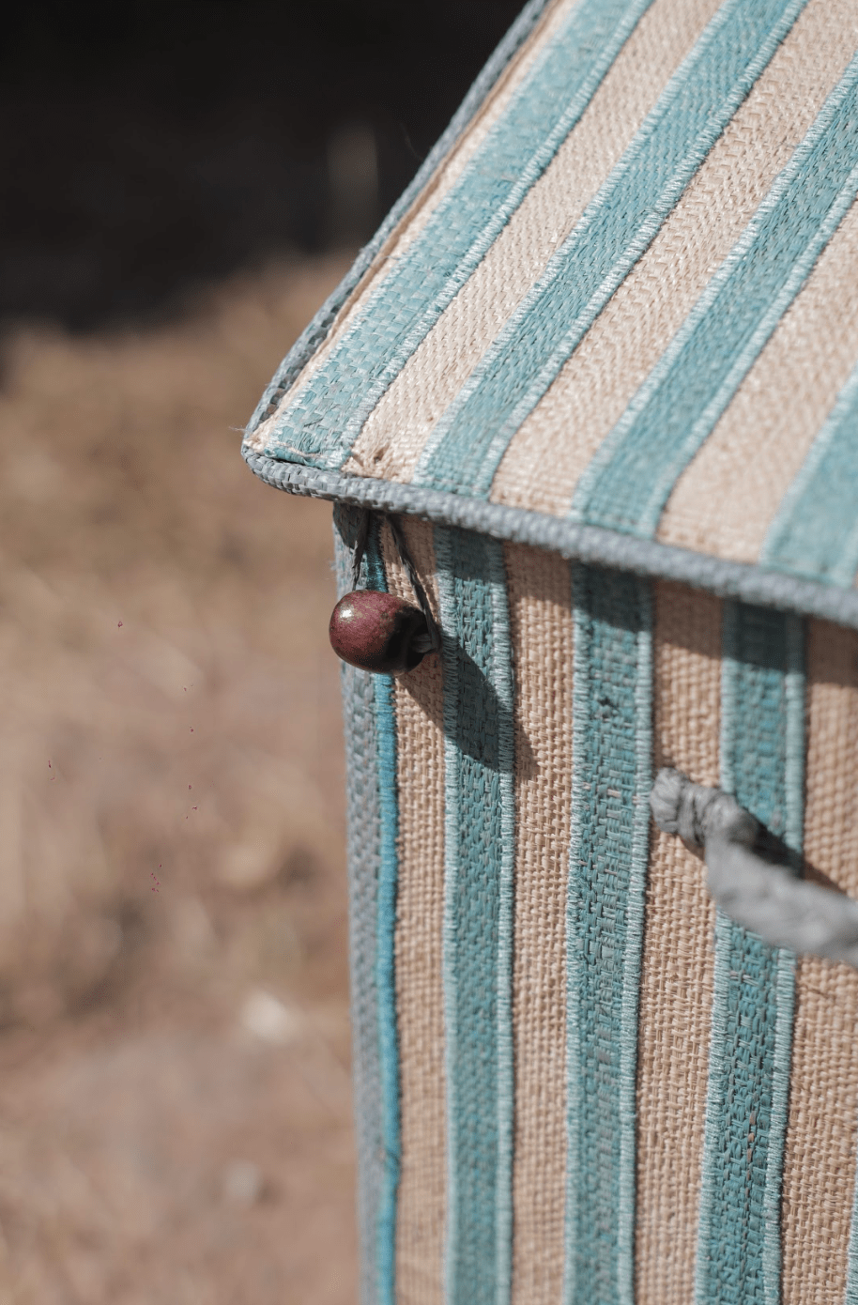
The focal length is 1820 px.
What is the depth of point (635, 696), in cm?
33.2
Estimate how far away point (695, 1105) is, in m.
0.362
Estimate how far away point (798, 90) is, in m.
0.348
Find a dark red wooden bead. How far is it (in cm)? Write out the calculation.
Pixel: (378, 632)
Edge pixels: (331, 615), (428, 650)
Size in the image = √((428 - 331)² + (650 - 615)²) = 103 px
Physical size ≈ 1.9 cm
Depth = focal length · physical size / size in the image = 1820 · 1.9 / 103 = 33.6 cm
